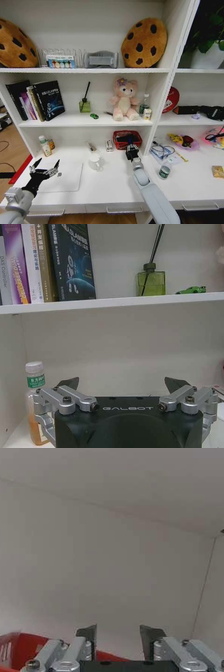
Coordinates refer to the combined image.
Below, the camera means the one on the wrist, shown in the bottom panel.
How much distance separates the camera from the spot at (46, 545), in meters? Approximately 0.436 meters.
Under 0.74 meters from the camera, the spot at (157, 608)? (Y/N) Y.
distance camera the spot at (34, 608)
Answer in meters. Approximately 0.424 meters.
